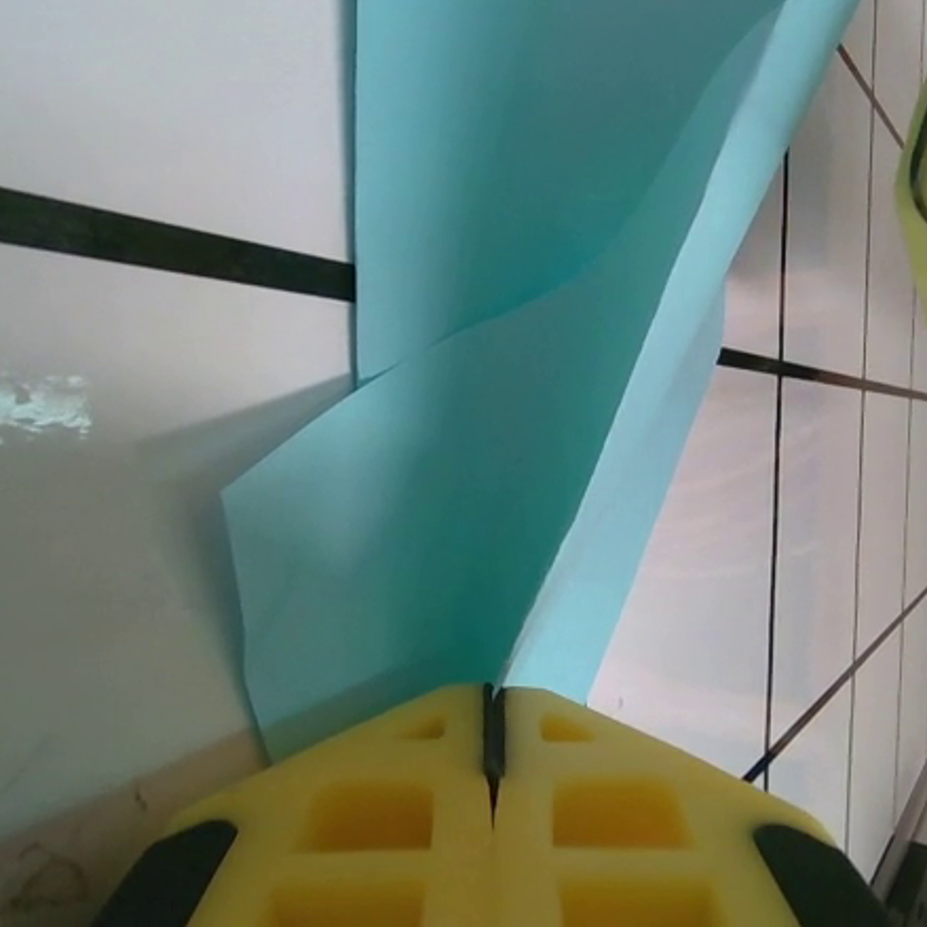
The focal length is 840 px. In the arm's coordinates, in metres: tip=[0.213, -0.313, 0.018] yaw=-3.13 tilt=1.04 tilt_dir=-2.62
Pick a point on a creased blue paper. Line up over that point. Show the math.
Creased blue paper: at (585, 83)
Going straight down, the gripper lands at: (421, 710)
Gap right in the picture: about 0.017 m
Gap up in the picture: about 0.077 m
Picture right, in the arm's axes = (cos(yaw), sin(yaw)) = (cos(-3.13), sin(-3.13)) = (-1.000, -0.012)
Picture up, in the arm's axes = (-sin(yaw), cos(yaw)) = (0.012, -1.000)
Move = gap right * picture right + gap up * picture up = 0.017 * (-1.000, -0.012) + 0.077 * (0.012, -1.000) = (-0.016, -0.077) m
Target = tip + move = (0.213, -0.313) + (-0.016, -0.077) = (0.197, -0.390) m
Distance to move = sqrt((-0.016)^2 + (-0.077)^2) = 0.079 m
Lined up before moving (within 0.02 m)? 0.079 >= 0.02, so no
